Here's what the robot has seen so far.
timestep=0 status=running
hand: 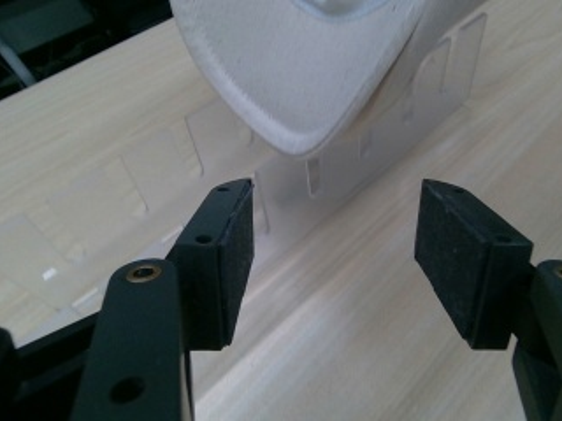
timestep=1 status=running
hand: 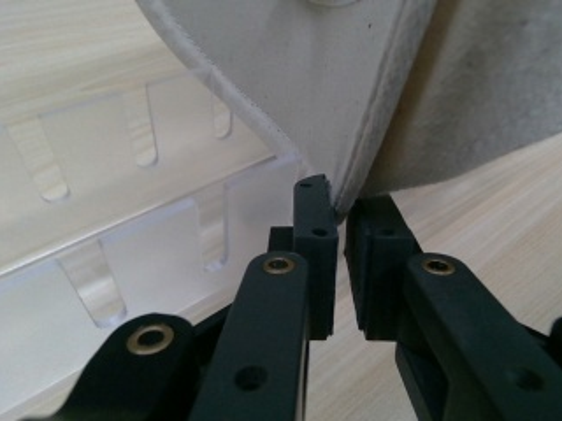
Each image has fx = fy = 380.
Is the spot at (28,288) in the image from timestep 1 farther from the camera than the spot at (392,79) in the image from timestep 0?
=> nope
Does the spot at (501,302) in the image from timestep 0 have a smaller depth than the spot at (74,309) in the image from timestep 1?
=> yep
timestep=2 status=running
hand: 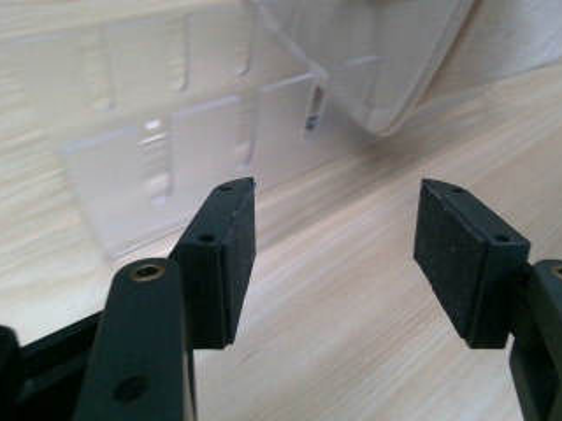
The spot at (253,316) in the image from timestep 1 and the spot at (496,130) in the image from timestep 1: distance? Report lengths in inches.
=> 2.7 inches
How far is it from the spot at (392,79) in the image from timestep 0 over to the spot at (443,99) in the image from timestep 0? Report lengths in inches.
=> 5.0 inches
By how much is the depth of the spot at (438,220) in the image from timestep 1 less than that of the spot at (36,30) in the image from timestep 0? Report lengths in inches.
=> 40.3 inches
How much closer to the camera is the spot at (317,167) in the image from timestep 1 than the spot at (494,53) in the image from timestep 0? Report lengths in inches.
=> 7.8 inches
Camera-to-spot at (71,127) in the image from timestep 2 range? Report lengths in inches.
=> 7.4 inches
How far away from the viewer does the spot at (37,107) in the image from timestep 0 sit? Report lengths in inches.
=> 14.8 inches
